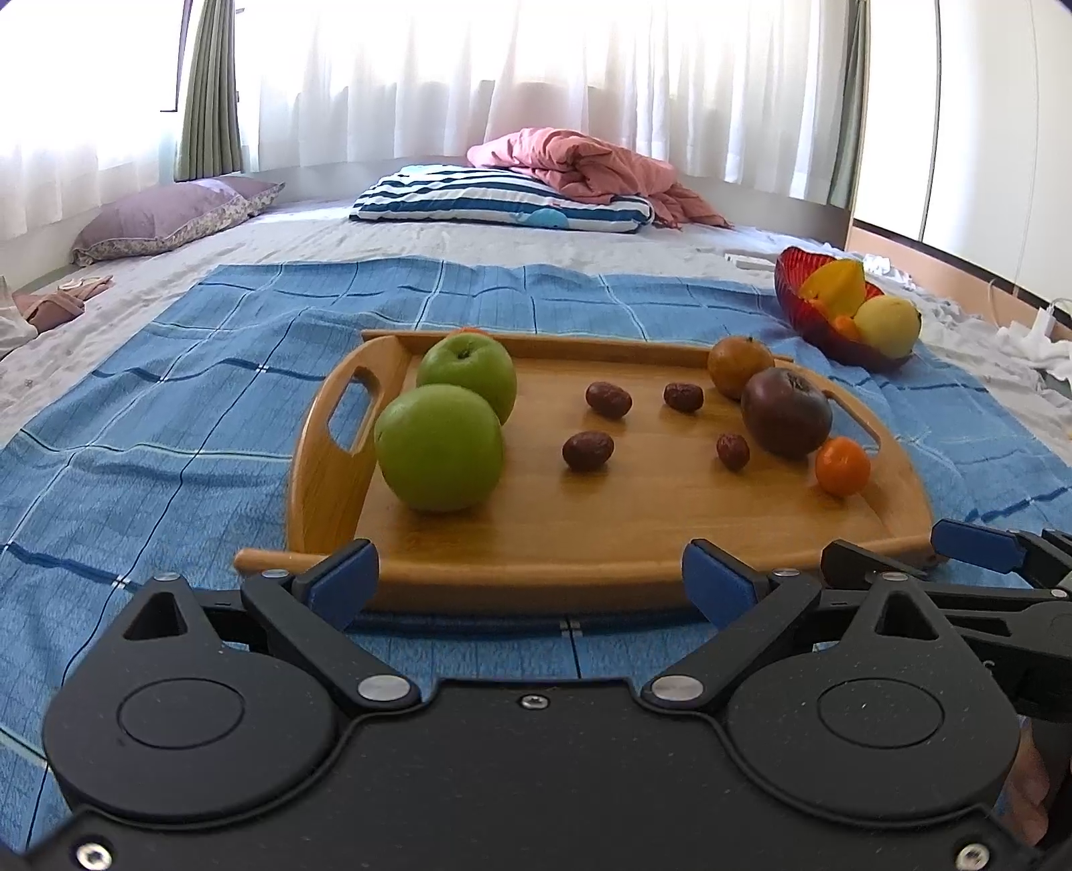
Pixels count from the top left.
Prompt: To put the blue checked cloth at pixel (161, 463) dead centre, is aiming the camera a bit more to the right the correct fix? Answer in JSON.
Response: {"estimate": "no"}

Prompt: Suppose the planner flips the frame vertically. Which side, right or left, holds the blue checked cloth at pixel (161, 463)? Answer in JSON.
Response: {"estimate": "left"}

